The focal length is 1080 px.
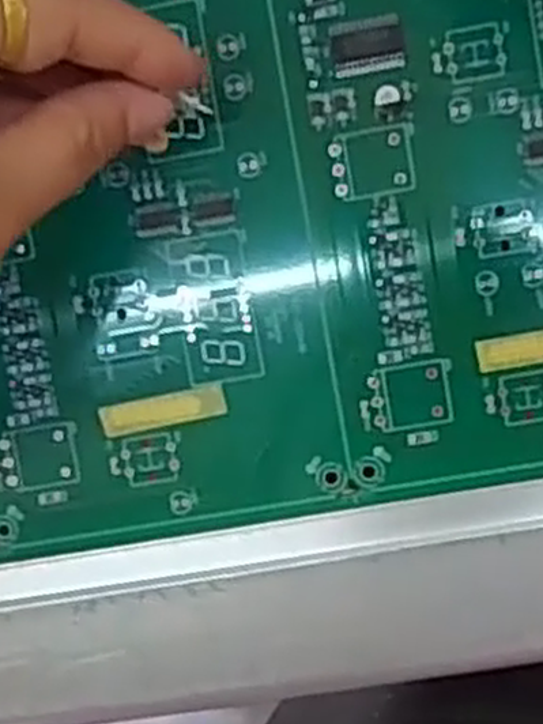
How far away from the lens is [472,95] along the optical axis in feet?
0.905

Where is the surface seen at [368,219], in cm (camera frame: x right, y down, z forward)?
(2.5, -3.7, 28.0)

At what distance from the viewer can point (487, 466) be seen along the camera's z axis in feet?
0.926

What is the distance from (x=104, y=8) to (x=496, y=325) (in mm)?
123

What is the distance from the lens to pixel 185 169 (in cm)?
28.4

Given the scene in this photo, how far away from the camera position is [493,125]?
27.6 centimetres

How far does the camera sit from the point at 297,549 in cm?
28.1

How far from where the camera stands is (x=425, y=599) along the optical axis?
27.3 cm

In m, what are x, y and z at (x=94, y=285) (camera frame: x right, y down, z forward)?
(-0.047, -0.020, 0.290)

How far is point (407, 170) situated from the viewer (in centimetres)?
27.9

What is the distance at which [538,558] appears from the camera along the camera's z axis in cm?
27.0

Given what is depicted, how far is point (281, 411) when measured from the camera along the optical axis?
28.7cm

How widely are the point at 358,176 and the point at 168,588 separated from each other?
0.390 ft

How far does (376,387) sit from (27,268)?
9.8cm

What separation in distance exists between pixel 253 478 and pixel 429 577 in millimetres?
54

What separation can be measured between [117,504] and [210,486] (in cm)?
2.6

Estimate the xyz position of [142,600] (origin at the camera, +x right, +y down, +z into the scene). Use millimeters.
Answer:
(-34, 63, 283)

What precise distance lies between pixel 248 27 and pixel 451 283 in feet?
0.273
